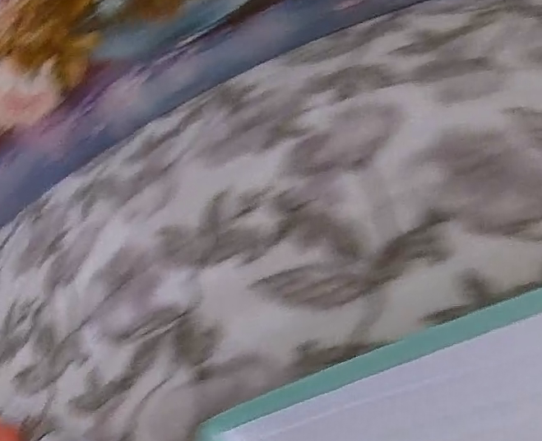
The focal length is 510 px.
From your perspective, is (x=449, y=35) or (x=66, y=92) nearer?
(x=449, y=35)

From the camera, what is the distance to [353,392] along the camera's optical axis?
0.602 feet

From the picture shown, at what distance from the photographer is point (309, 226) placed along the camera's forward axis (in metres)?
0.257

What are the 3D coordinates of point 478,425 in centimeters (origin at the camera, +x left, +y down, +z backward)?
(-7.5, 7.1, -16.0)

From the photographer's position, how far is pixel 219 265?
27.3 centimetres

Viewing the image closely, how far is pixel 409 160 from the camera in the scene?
9.89 inches

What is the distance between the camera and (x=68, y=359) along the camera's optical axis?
300mm

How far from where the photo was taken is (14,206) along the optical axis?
0.461m

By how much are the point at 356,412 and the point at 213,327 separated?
0.093m

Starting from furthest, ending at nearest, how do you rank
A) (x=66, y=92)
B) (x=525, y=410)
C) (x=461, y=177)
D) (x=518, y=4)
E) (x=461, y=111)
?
(x=66, y=92) → (x=518, y=4) → (x=461, y=111) → (x=461, y=177) → (x=525, y=410)

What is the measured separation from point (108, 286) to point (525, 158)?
0.831 feet

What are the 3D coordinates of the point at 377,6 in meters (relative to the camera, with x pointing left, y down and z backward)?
(-0.068, -0.161, -0.341)

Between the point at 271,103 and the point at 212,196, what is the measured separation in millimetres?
78

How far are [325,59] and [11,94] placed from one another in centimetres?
25.4

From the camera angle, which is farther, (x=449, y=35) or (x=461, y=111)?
(x=449, y=35)

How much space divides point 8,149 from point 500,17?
402 mm

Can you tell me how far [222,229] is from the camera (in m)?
0.288

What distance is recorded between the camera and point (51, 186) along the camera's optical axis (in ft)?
1.473

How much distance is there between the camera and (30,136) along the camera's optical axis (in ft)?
1.358

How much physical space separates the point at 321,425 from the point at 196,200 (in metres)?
0.172

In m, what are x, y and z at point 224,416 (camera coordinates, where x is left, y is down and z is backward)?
(0.019, 0.075, -0.185)

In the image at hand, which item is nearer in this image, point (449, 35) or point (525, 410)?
point (525, 410)

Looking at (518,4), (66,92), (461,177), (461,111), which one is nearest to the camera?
(461,177)
